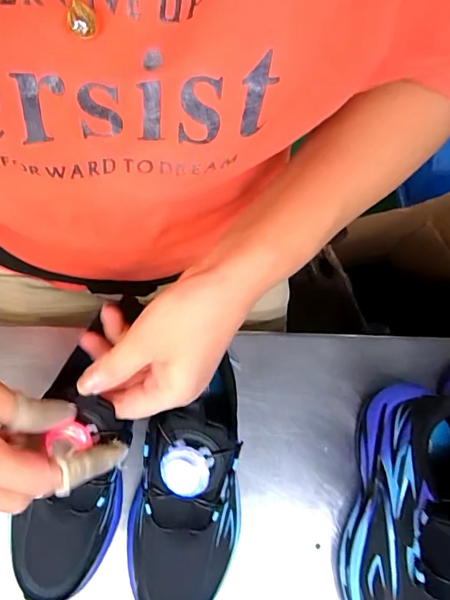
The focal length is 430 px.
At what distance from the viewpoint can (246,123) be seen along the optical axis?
8.64 inches

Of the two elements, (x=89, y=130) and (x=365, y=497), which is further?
(x=365, y=497)

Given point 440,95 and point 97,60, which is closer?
point 97,60

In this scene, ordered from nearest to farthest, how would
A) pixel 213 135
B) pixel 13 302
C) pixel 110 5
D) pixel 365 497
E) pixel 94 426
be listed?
pixel 110 5 < pixel 213 135 < pixel 94 426 < pixel 365 497 < pixel 13 302

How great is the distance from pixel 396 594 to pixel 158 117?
1.195 ft

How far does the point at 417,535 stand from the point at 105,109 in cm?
34.2

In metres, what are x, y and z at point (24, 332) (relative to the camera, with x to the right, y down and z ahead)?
(-0.286, 0.046, 0.572)

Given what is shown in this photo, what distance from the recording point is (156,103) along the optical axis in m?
0.20

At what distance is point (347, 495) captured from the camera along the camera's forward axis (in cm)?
39.5

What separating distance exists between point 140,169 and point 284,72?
83mm

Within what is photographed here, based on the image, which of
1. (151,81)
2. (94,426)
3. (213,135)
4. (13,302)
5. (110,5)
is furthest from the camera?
(13,302)

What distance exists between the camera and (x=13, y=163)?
213mm

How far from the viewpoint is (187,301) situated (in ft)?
0.77

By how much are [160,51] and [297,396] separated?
321 mm

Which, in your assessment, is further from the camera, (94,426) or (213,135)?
(94,426)

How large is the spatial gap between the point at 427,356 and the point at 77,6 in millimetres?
419

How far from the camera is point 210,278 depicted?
9.41 inches

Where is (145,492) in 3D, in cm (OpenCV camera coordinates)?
(-5.8, 13.6, 29.4)

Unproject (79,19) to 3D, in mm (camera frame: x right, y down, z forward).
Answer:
(-58, -109, 166)

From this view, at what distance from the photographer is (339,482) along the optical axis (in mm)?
399

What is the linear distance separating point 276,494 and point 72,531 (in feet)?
0.58

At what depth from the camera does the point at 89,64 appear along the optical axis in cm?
18.3

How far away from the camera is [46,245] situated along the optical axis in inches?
13.38
